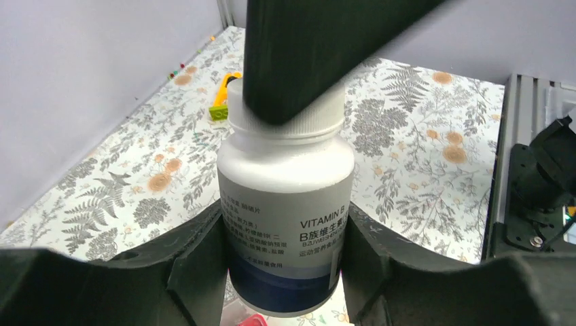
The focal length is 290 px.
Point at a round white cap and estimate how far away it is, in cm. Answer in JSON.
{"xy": [318, 120], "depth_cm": 8.5}
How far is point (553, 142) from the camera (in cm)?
35.9
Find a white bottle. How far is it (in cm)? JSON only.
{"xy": [284, 164], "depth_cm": 8.8}
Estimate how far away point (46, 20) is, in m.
0.465
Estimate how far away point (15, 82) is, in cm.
45.4
